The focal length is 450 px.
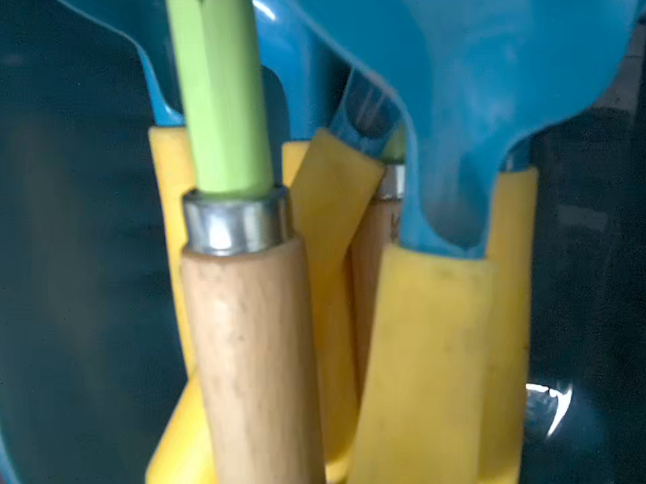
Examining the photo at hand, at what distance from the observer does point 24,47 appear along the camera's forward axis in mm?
116

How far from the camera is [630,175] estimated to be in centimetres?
10.8

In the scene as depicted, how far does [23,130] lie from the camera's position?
4.66 inches

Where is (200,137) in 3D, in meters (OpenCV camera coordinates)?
(-0.019, -0.015, 0.078)

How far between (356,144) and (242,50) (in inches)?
1.22

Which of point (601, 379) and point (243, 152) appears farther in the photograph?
point (601, 379)

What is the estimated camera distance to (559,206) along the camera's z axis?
0.116m

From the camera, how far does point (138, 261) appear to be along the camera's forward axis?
0.475 feet

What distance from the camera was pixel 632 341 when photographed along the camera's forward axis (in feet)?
0.351

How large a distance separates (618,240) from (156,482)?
5.01 inches

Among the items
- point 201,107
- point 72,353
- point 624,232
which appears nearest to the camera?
point 201,107

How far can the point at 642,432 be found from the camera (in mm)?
96

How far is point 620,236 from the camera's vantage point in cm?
11.1

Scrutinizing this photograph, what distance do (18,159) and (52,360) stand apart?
47mm

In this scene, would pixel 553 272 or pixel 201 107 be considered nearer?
pixel 201 107

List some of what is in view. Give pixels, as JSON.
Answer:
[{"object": "rake", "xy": [422, 374]}]

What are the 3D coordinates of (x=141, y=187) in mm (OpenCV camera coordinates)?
(-52, -15, 145)

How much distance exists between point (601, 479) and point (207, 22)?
134mm
